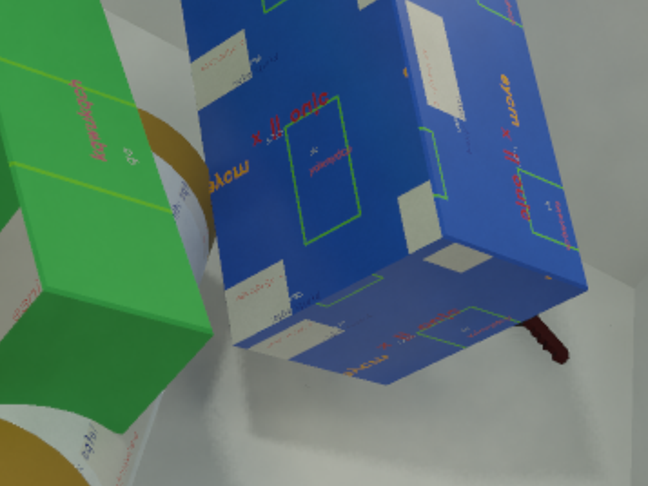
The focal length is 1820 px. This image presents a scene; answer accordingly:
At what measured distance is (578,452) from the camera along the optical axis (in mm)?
589

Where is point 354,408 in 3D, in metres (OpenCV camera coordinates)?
(0.009, 0.050, 0.552)

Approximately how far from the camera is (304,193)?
1.552 ft

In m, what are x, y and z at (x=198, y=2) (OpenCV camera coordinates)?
(-0.036, -0.069, 0.518)

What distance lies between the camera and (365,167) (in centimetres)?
46.0

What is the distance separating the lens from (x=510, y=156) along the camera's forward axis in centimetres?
48.0

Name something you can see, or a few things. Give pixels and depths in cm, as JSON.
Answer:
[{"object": "box", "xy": [15, 116], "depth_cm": 40.6}]

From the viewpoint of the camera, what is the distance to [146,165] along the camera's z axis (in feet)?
1.400

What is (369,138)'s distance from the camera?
1.515 ft

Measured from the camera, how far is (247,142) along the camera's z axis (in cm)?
49.2

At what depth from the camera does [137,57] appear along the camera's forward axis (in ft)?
2.054
